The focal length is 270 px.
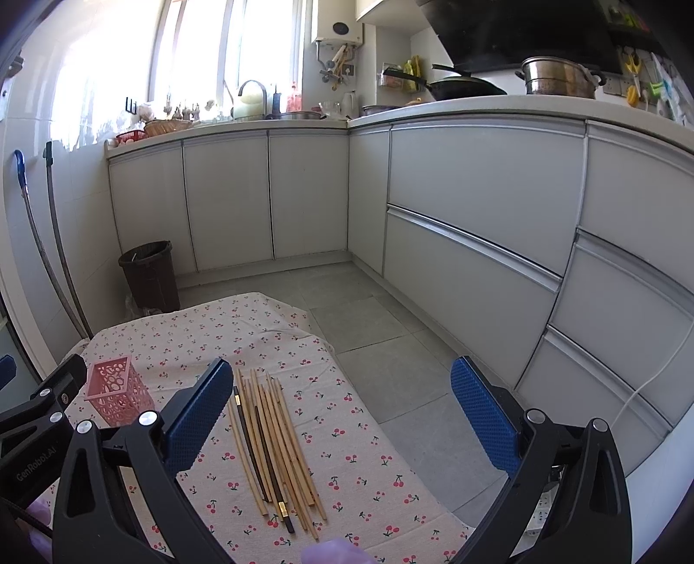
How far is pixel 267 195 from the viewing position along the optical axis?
118.0cm

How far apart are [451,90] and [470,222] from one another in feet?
1.925

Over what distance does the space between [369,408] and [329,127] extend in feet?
3.921

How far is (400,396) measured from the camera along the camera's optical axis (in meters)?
0.688

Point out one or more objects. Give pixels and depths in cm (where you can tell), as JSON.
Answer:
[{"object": "holder", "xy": [115, 388]}, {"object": "chopsticks", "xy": [273, 438], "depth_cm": 30.4}]

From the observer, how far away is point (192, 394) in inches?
3.05

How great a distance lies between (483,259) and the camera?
2.049 ft

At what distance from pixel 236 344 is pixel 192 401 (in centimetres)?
42.8

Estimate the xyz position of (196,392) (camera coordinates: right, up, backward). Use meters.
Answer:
(-0.051, -0.037, -0.079)

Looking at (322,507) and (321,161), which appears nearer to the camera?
(322,507)

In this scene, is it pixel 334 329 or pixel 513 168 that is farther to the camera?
pixel 334 329

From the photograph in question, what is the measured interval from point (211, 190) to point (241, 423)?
1076mm

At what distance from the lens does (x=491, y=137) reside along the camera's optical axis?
498 mm

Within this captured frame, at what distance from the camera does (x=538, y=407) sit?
480 mm

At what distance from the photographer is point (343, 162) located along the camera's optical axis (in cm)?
124.3

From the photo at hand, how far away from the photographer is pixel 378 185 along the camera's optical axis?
3.412 feet

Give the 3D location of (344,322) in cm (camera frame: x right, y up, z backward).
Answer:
(0.9, -13.5, -101.4)

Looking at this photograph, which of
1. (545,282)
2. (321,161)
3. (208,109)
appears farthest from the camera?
(208,109)
